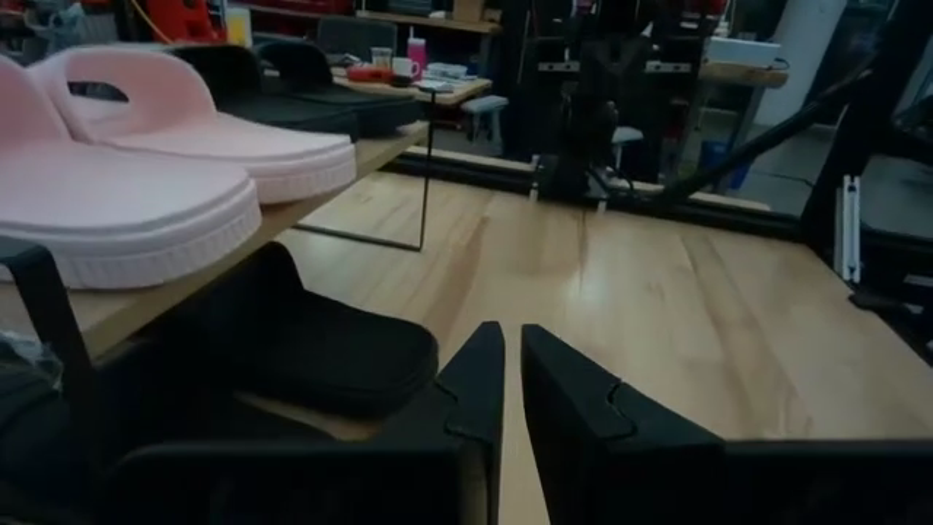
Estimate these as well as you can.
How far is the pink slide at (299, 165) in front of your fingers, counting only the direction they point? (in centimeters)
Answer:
The pink slide at (299, 165): 14.6cm.
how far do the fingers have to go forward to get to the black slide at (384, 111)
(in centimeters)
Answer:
About 33.0cm along the axis.
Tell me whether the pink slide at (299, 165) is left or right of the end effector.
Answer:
Left, as far as I can tell.
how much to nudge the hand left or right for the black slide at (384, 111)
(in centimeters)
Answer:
Just about 8.5cm left.
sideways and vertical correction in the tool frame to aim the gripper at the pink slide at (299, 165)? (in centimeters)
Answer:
The gripper should go 9.7cm left and 2.2cm up.
